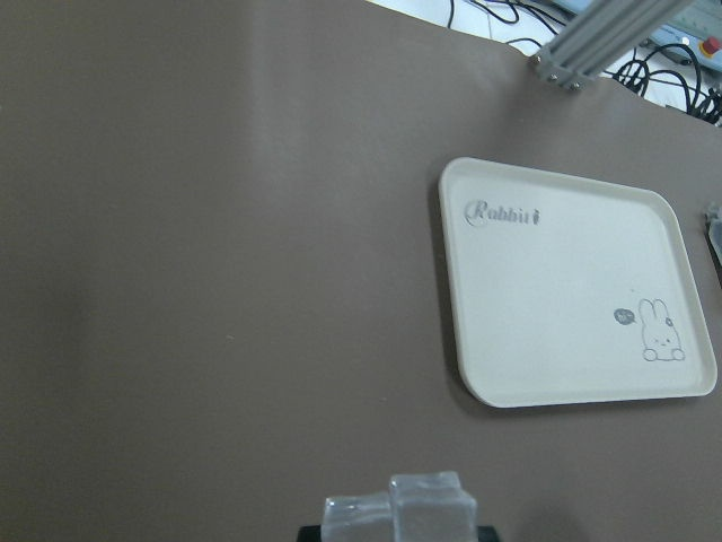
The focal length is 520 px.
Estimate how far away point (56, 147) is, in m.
0.342
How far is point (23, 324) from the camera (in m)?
0.303
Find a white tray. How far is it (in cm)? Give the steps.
Position in the image: (575, 299)
Endpoints: (571, 176), (585, 401)
Apparent span = sqrt((585 - 571)^2 + (401 - 176)^2) = 225 px
Real span ≈ 22.2 cm
Distance from the camera = focal length * real span / apparent span = 520 * 22.2 / 225 = 51.3 cm
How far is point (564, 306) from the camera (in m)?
0.481
